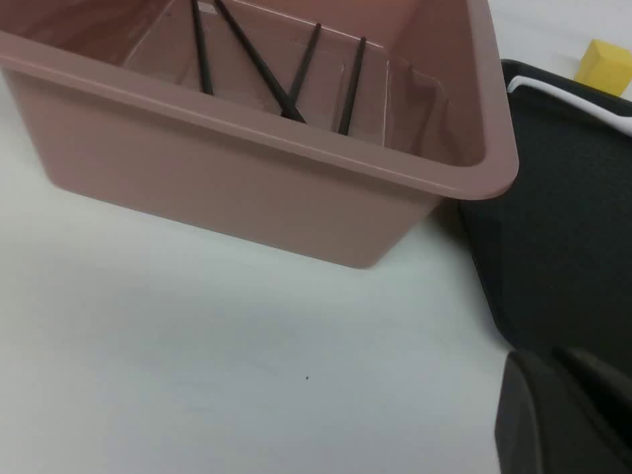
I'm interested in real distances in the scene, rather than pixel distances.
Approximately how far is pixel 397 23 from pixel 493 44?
0.16 metres

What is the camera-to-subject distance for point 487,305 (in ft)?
1.04

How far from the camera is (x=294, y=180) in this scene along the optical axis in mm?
254

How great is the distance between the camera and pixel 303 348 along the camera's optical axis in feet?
0.88

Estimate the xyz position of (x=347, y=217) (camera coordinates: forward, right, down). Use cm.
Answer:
(27.2, 1.4, -0.9)

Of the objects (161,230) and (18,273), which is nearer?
(18,273)

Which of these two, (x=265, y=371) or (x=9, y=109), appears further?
(x=9, y=109)

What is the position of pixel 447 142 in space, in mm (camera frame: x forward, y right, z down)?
(303, 66, -47)

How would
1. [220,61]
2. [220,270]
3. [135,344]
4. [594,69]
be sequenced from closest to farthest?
[135,344] < [220,270] < [220,61] < [594,69]

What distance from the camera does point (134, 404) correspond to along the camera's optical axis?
0.756ft

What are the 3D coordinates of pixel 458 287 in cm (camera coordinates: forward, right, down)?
(31.9, 7.5, 2.7)

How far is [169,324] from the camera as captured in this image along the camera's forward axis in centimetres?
25.9

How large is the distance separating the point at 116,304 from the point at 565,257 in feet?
0.82

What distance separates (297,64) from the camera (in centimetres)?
43.2

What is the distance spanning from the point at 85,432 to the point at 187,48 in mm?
270

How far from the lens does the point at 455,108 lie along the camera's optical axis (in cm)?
31.0

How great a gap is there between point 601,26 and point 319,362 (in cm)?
53.7

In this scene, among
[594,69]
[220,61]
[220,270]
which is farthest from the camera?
[594,69]

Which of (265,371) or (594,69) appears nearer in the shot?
(265,371)

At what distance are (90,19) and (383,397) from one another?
0.791 feet

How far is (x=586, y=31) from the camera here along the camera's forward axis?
62.9cm

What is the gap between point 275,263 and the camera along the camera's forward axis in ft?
0.98

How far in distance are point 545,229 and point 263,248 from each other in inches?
7.02
